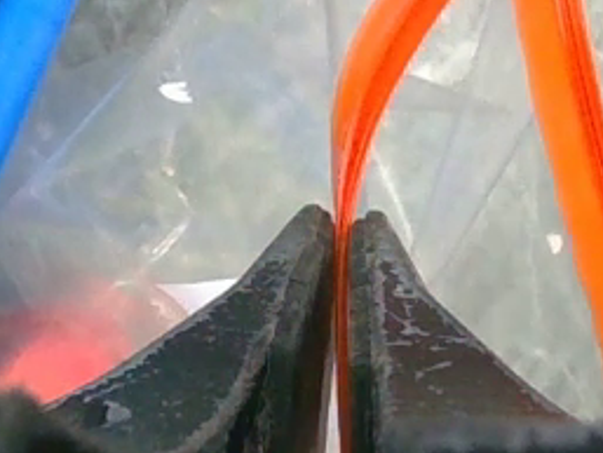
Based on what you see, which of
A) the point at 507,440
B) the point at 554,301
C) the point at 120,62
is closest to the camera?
the point at 507,440

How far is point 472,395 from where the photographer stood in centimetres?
8.2

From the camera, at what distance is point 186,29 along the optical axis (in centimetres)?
43.9

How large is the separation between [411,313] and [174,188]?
0.320 m

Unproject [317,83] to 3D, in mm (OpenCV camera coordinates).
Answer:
(8, -66, 460)

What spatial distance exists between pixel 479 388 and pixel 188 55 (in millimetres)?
369

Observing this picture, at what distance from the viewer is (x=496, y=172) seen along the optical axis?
48.8 centimetres

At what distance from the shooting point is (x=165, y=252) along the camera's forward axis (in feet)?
1.329

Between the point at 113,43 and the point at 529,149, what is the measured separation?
211 mm

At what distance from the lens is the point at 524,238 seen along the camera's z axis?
1.585 feet

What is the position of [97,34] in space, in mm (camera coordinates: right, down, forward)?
(-84, -80, 421)

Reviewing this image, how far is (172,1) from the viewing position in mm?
442

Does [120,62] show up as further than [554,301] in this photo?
No

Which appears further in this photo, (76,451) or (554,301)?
(554,301)

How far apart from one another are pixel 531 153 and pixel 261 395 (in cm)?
43.7

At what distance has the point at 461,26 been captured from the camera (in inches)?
19.98

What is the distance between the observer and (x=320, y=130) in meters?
0.452
